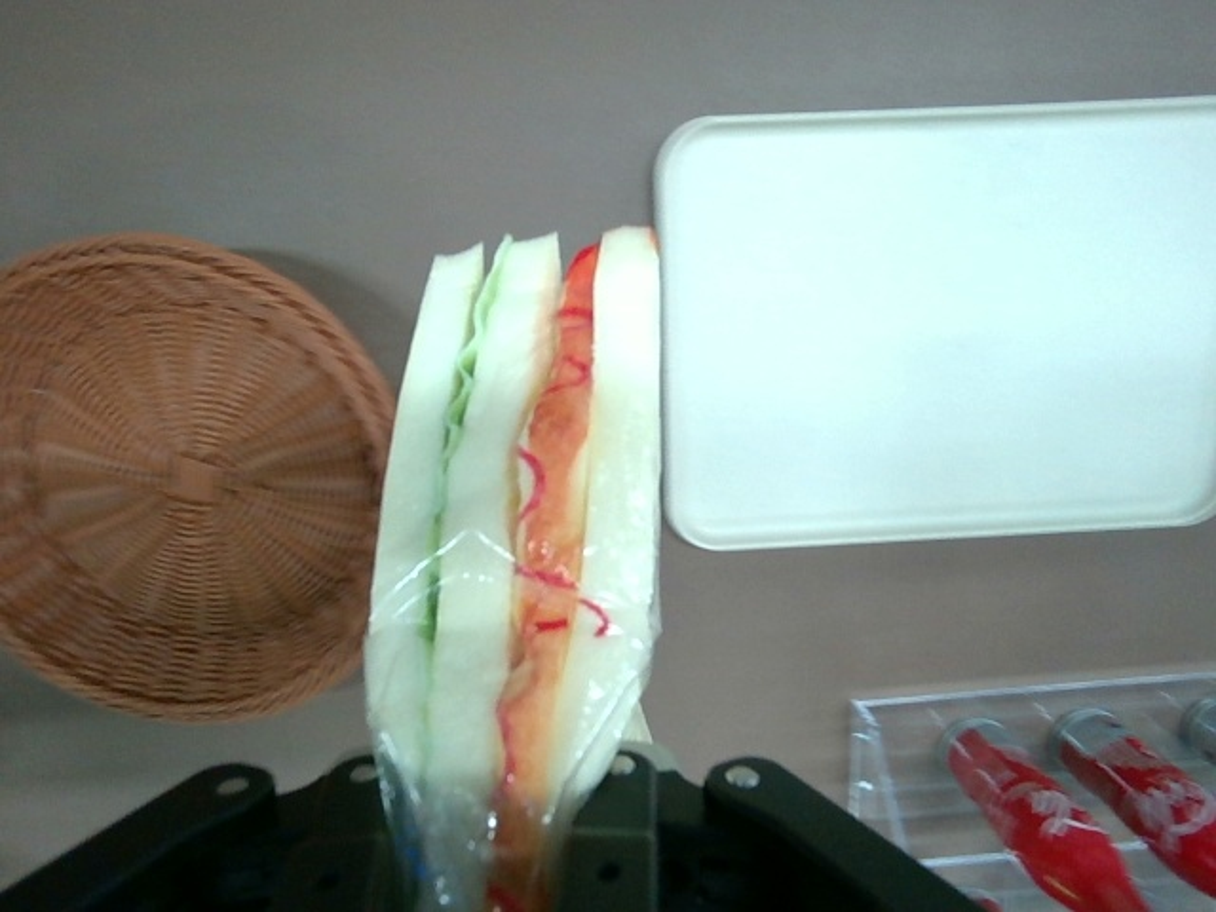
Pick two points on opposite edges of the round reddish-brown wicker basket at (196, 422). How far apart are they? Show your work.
Actual size: about 28.8 cm
Opposite edges: (196, 242), (196, 719)
Size in pixels = 719 - 242 = 477 px
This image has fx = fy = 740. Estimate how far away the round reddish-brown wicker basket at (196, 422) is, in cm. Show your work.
Distance = focal length * actual size / size in pixels = 740 * 28.8 / 477 = 44.7 cm
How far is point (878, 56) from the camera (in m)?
0.43
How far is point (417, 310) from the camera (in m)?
0.46
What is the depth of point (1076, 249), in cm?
45.7
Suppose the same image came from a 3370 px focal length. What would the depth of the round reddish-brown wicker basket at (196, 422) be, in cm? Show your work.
Distance = focal length * actual size / size in pixels = 3370 * 28.8 / 477 = 203.5 cm
